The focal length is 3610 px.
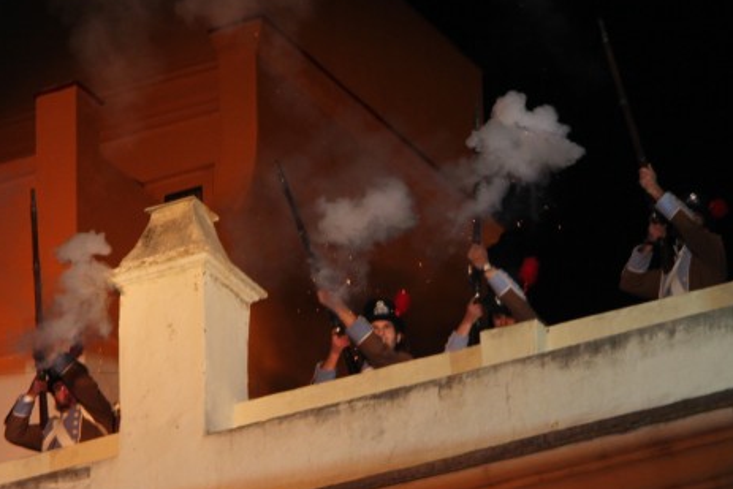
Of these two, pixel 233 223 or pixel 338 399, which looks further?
pixel 233 223

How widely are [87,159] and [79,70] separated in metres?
0.97

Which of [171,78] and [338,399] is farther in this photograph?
[171,78]

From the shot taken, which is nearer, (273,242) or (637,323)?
(637,323)

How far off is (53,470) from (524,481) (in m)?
3.23

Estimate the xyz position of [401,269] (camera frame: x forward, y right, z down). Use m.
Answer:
(29.32, 0.28, 0.21)

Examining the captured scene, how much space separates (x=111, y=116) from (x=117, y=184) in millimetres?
592

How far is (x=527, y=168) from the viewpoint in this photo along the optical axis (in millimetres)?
26896

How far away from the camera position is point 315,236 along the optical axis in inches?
1130

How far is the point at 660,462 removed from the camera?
19344 mm

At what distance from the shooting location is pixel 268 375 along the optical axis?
91.0 ft

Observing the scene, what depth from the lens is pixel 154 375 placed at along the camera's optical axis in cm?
2128

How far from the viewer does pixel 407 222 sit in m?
29.6

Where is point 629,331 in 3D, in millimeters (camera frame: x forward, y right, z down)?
(19993, 1454, 482)

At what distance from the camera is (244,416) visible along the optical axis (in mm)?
21046

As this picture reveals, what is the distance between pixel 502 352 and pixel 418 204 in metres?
9.67

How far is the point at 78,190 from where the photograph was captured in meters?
28.9

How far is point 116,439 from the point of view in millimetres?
21303

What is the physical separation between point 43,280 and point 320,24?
3071mm

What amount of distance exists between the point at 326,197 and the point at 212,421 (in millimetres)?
8291

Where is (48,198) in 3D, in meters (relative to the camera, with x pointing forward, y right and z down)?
(29.08, -2.56, -0.37)
